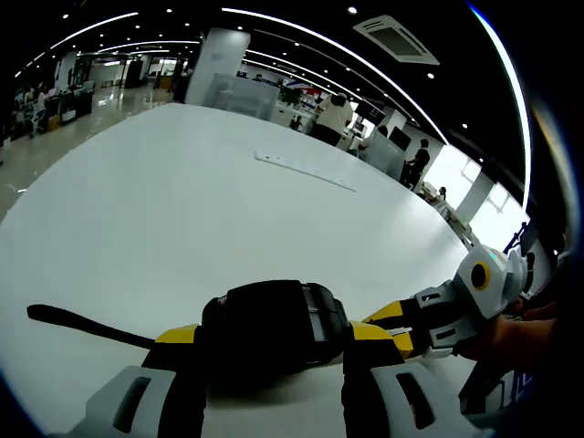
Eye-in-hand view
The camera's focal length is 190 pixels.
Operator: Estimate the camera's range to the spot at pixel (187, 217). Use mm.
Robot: 213 mm
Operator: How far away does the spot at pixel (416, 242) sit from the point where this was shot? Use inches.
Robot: 17.7 in
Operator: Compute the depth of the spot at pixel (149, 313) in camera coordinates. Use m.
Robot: 0.121 m
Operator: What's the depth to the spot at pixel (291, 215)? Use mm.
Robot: 297 mm
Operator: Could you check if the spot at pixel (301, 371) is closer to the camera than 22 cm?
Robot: yes
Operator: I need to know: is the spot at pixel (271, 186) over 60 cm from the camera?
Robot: no
